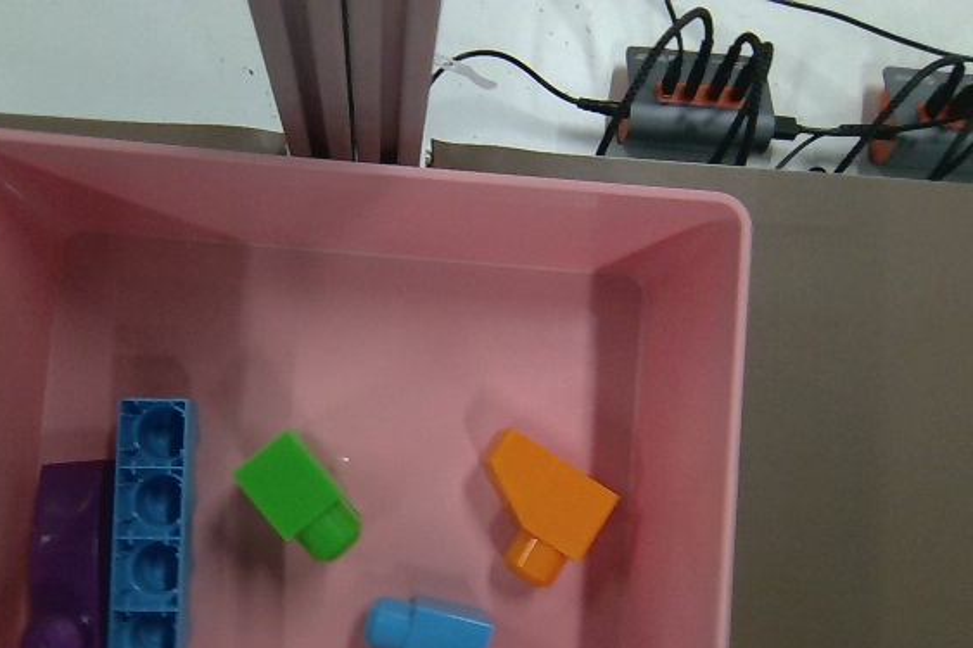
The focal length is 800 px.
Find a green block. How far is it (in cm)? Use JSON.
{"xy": [284, 479], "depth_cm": 36.4}
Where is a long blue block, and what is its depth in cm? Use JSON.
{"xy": [156, 427], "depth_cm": 37.8}
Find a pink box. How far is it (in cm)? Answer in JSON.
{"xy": [398, 315], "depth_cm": 41.3}
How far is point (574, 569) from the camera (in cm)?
40.7
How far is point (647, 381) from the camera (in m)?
0.407
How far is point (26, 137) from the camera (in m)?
0.313
